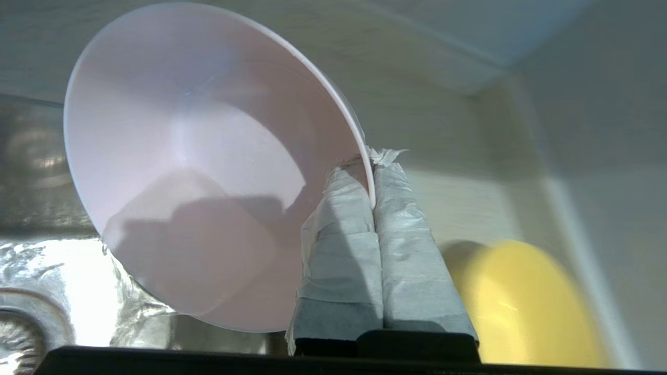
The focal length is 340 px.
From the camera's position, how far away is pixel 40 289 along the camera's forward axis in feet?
1.049

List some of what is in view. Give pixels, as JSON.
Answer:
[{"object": "pale-yellow bowl", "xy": [526, 304]}]

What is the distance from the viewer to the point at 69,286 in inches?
13.03

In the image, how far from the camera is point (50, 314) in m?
0.316

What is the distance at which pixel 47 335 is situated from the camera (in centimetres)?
30.9
